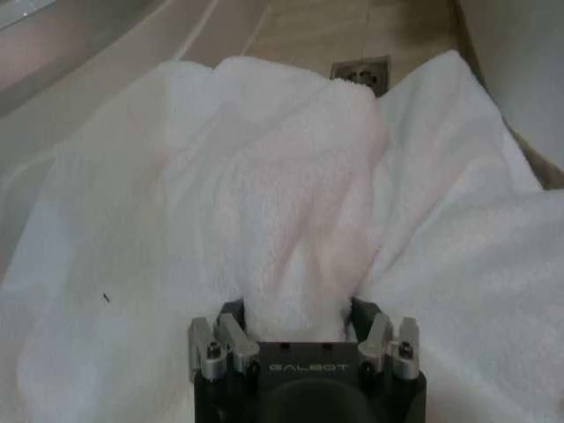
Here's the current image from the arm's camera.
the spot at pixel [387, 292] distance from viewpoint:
22 cm
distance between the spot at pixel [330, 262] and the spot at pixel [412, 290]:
6 cm
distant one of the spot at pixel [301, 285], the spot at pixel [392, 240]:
The spot at pixel [392, 240]
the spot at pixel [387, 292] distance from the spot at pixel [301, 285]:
8 cm
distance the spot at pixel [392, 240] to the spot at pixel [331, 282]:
6 cm
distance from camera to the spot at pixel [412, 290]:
21 cm
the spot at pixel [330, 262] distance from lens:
21 cm
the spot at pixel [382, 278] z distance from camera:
23 cm
